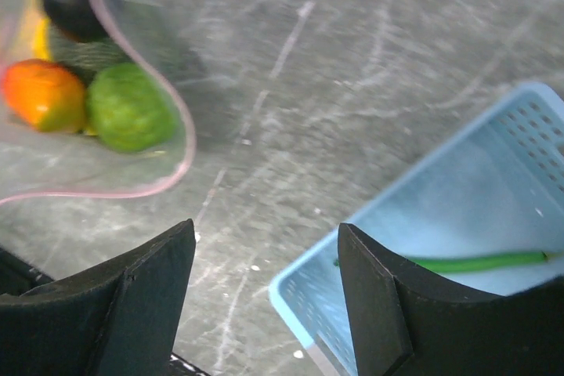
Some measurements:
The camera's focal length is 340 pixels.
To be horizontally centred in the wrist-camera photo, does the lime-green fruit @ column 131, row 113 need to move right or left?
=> Right.
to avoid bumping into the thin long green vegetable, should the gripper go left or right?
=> Left.
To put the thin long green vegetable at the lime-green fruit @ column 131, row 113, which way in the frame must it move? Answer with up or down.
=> Up.
